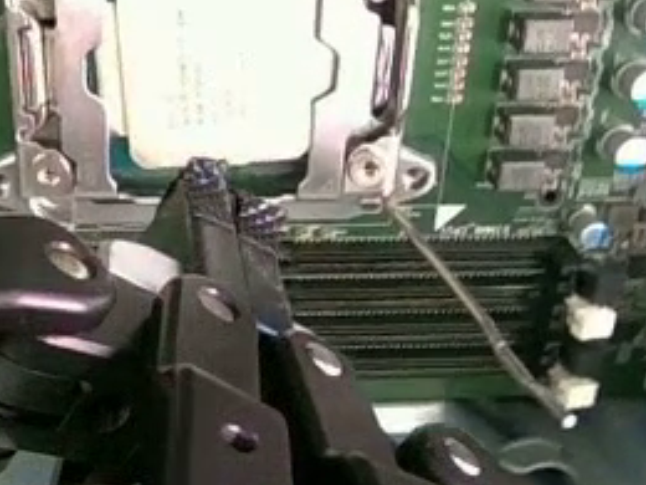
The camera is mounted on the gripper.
Along the camera's viewing axis, pixel (x=498, y=438) is 0.26 m out.
The camera sees pixel (x=356, y=103) at a depth of 0.21 m.
Out of pixel (x=336, y=60) and pixel (x=274, y=217), closest to the camera is pixel (x=274, y=217).
The real-world distance between pixel (x=634, y=249) and pixel (x=411, y=180) is approximately 0.06 m.
The 3D distance between pixel (x=547, y=98) and pixel (x=498, y=438) comes to 0.09 m.
